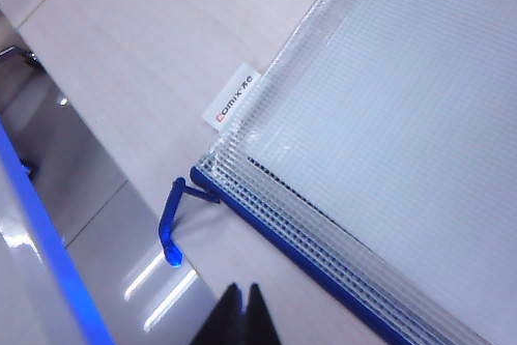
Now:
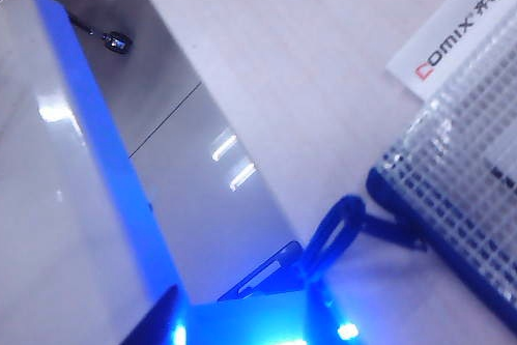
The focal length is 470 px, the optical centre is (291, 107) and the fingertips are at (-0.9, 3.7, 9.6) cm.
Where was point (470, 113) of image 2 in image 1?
[241, 135]
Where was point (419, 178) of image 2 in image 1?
[217, 169]
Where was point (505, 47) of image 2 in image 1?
[253, 101]
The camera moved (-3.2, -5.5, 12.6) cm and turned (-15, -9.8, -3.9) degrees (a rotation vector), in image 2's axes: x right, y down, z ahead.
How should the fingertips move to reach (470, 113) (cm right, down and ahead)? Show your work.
Same point in image 1: (241, 135)
Lens distortion: small
With the camera's turn undone = (241, 135) rotated by (15, 9.8, 3.9) degrees = (324, 10)
Parallax in x = 324 − 470 = -146 px
Pixels from centre = 324 − 291 = 33 px
Depth = (focal length × move right − pixels from centre × move ahead) / parallax = (470 × (-3.2) − 33 × 12.6) / (-146) = (-1504 − 415.8) / (-146) = -1919.8 / (-146) = 13.1 cm
Right of the camera = (x − centre x) × depth / focal length = (470 − 291) × 13.1 / 470 = 5.0 cm
Down from the camera = (y − centre y) × depth / focal length = (113 − 107) × 13.1 / 470 = 0.2 cm
Offset = (right, down, depth) − fingertips = (5.0, 0.2, 13.1) − (-0.9, 3.7, 9.6) = (5.9, -3.5, 3.5) cm
Between the fingers? no
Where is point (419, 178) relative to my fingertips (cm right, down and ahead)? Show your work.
Same point in image 1: (217, 169)
Lens distortion: small
With the camera's turn undone = (217, 169) rotated by (15, 9.8, 3.9) degrees = (299, 43)
Parallax in y = 43 − 178 = -135 px
Pixels from centre = 43 − 107 = -64 px
Depth = (focal length × move down − pixels from centre × move ahead) / parallax = (470 × (-5.5) − (-64) × 12.6) / (-135) = (-2585 − (-806.4)) / (-135) = -1778.6 / (-135) = 13.2 cm
Right of the camera = (x − centre x) × depth / focal length = (419 − 291) × 13.2 / 470 = 3.6 cm
Down from the camera = (y − centre y) × depth / focal length = (178 − 107) × 13.2 / 470 = 2.0 cm
Offset = (right, down, depth) − fingertips = (3.6, 2.0, 13.2) − (-0.9, 3.7, 9.6) = (4.5, -1.7, 3.6) cm
Between the fingers? no
